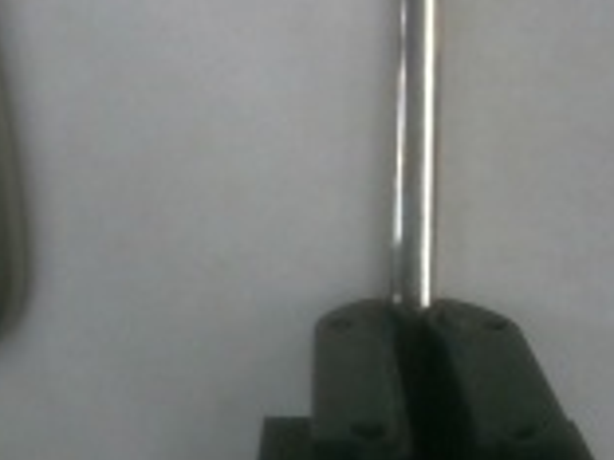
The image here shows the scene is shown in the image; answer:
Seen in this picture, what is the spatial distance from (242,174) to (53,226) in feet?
0.080

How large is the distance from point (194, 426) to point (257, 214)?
1.12 inches

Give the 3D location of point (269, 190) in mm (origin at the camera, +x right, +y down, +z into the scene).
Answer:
(-4, -5, 106)

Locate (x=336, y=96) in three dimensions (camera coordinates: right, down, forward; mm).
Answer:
(4, -16, 105)

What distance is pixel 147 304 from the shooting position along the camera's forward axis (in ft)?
0.353

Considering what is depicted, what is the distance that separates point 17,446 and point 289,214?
4.6 cm

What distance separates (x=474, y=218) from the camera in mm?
105

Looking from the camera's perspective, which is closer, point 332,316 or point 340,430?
point 340,430

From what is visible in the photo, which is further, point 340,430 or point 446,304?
point 446,304

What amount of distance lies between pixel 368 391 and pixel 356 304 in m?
0.028

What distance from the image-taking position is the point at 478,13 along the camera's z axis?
0.339ft

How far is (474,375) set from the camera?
7.7cm

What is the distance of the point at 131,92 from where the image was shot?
0.105 meters

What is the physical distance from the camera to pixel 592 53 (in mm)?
103

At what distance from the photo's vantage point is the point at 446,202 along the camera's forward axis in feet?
0.345

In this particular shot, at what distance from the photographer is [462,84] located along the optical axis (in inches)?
4.10
